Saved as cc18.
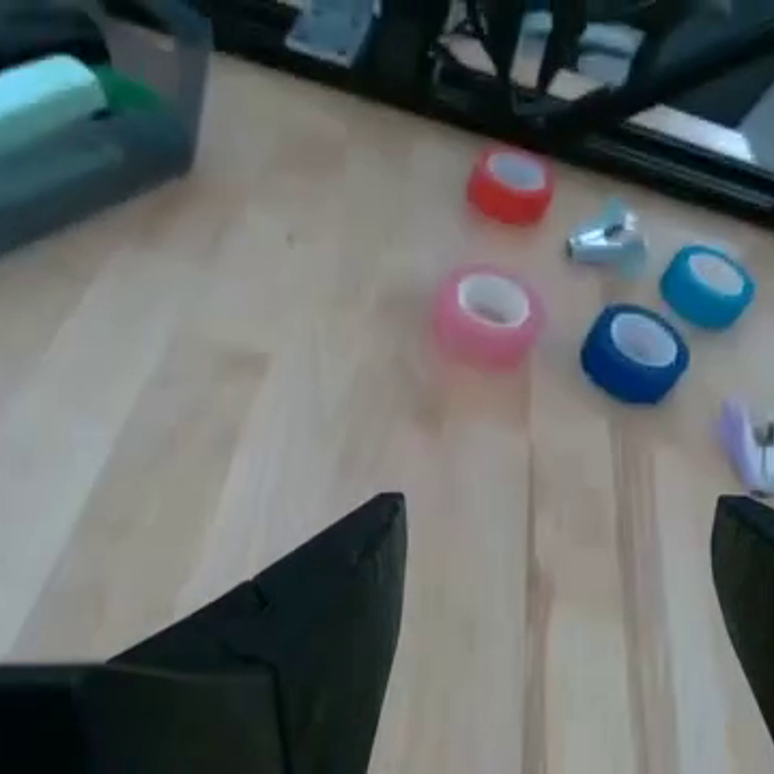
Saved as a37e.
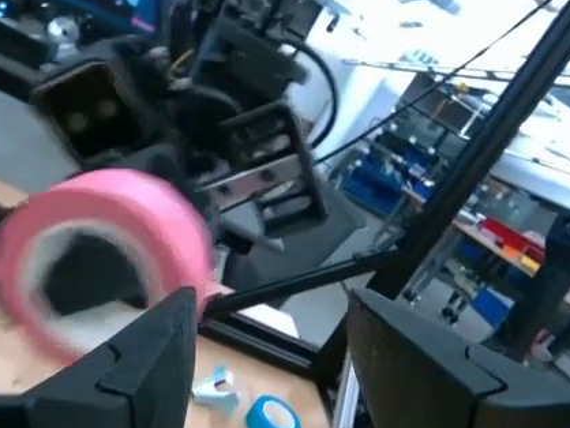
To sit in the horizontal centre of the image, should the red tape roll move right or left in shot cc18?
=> Left.
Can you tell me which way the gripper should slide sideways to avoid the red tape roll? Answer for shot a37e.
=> Right.
